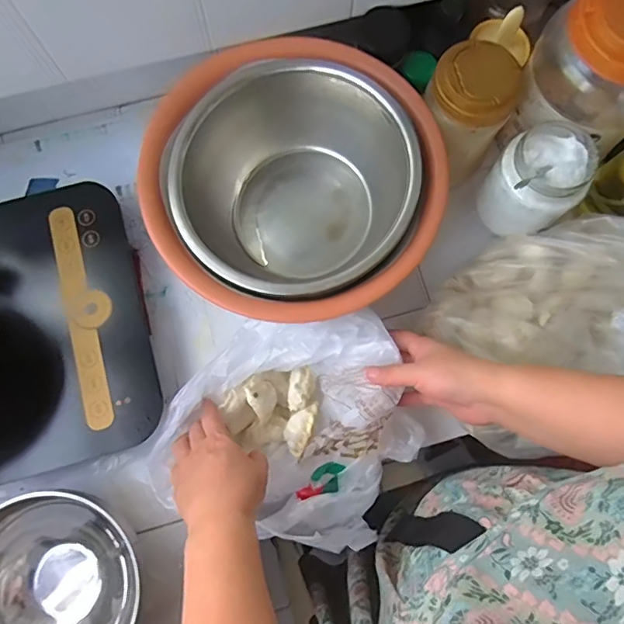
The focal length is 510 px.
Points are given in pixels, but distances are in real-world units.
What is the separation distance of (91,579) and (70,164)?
18.55 inches

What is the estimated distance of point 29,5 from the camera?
422mm

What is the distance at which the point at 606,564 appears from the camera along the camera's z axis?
26.8 centimetres

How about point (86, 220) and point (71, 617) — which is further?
point (86, 220)

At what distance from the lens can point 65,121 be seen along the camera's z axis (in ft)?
2.13

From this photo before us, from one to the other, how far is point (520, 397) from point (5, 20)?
525 mm

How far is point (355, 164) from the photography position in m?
0.58

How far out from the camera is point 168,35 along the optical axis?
1.605 feet

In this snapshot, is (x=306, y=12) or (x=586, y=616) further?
(x=306, y=12)

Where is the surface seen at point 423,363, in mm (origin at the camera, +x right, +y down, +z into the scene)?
(98, 45, 446)

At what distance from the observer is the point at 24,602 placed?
0.47 m

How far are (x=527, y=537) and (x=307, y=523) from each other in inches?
8.32

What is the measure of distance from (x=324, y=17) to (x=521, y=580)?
1.700ft

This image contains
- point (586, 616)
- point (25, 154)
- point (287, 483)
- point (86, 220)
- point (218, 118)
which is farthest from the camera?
point (25, 154)

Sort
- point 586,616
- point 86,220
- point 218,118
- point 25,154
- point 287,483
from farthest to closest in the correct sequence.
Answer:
1. point 25,154
2. point 86,220
3. point 287,483
4. point 218,118
5. point 586,616

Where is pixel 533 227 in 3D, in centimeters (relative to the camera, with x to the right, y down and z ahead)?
(23.8, -9.1, 54.6)

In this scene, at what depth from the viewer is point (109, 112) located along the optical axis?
649 mm

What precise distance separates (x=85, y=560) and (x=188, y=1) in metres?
0.55

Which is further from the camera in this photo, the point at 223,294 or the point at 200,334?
the point at 200,334

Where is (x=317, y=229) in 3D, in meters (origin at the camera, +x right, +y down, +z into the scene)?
(0.006, -0.096, 0.590)

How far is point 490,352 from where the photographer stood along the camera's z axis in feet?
1.66

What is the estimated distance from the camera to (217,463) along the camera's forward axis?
0.44 m

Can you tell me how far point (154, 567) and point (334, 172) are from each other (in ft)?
1.57
